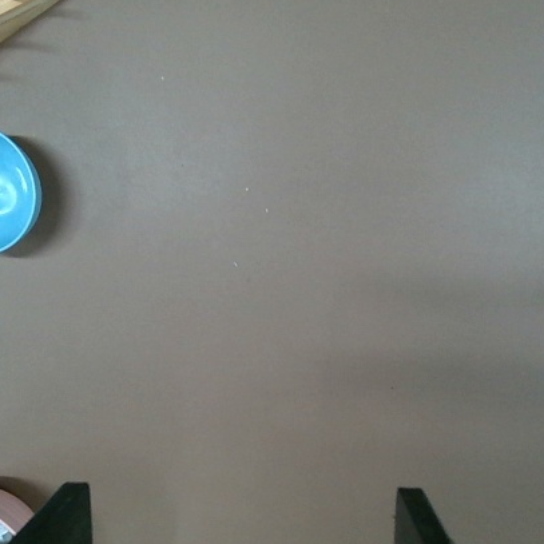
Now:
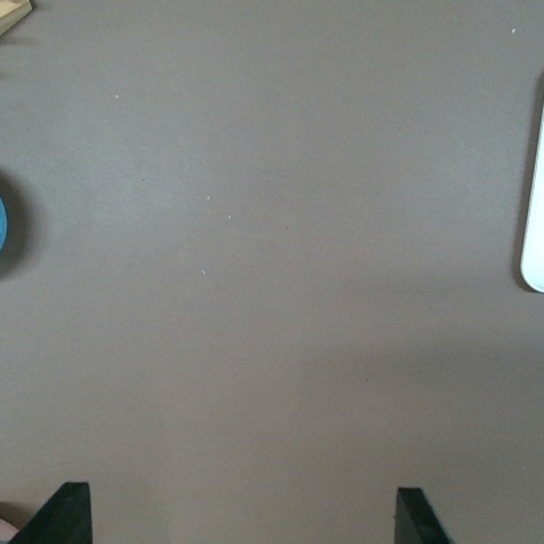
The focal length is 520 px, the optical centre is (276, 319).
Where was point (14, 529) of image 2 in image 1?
[23, 508]
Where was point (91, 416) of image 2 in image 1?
[110, 400]
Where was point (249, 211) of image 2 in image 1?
[287, 206]
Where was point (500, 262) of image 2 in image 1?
[542, 279]
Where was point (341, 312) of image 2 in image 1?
[372, 316]
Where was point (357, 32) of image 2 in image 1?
[415, 29]
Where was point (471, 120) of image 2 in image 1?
[525, 129]
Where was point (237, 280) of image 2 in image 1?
[269, 275]
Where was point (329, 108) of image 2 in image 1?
[379, 106]
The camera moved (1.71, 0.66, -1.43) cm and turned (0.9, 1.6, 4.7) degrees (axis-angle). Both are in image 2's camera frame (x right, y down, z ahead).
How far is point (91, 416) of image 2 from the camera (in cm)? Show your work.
In image 1: (110, 400)
Lens distortion: small
With the camera's turn undone = (110, 400) rotated by (-0.9, -1.6, -4.7) degrees = (101, 423)
Shift in x = 101 - 91 = 10 px
Pixels from centre = 101 - 276 = -175 px
Depth = (focal length × move right - pixels from centre × move ahead) / shift = (520 × 1.71 - (-175) × (-1.43)) / 10 = (889.2 - 250.25) / 10 = 638.95 / 10 = 63.9 cm
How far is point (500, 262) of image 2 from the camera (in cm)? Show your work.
In image 1: (542, 279)
Lens distortion: small
With the camera's turn undone = (542, 279) rotated by (-0.9, -1.6, -4.7) degrees = (520, 267)
Shift in x = 520 - 500 = 20 px
Pixels from centre = 520 - 276 = 244 px
Depth = (focal length × move right - pixels from centre × move ahead) / shift = (520 × 1.71 - 244 × (-1.43)) / 20 = (889.2 - (-348.92)) / 20 = 1238.12 / 20 = 61.9 cm
